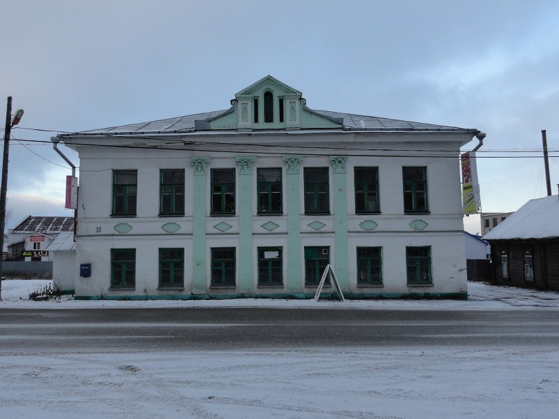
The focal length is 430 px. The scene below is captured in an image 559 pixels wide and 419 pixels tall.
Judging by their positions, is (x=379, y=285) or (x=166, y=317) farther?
(x=379, y=285)

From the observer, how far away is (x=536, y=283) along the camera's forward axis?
23.4 meters

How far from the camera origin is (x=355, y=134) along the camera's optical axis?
19003 mm

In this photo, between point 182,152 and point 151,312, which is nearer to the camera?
point 151,312

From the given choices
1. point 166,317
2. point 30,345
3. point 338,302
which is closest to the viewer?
point 30,345

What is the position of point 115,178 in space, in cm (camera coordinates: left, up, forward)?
(745, 141, 1957)

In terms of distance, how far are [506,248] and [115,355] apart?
25.2 m

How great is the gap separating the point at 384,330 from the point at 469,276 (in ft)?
76.1

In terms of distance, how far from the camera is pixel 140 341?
9.02 m

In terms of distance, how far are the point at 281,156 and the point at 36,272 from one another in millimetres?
28755

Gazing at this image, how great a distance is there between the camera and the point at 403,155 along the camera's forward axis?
1927 centimetres

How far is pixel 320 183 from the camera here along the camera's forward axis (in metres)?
19.5

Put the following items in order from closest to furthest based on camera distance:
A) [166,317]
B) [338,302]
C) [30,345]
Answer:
1. [30,345]
2. [166,317]
3. [338,302]

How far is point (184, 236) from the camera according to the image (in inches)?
752

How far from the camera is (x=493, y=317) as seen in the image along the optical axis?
1306 cm

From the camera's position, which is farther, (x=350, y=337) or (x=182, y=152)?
(x=182, y=152)

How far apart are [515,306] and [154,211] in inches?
597

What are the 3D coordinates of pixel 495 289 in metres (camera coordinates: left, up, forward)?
(-11.94, -4.41, 23.96)

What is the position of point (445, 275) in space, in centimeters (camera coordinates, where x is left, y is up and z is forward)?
(-728, -289, 1897)

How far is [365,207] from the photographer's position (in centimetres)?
1939

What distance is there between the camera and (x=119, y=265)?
1917cm

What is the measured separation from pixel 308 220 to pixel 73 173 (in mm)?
11060

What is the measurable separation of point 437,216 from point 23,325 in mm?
16055
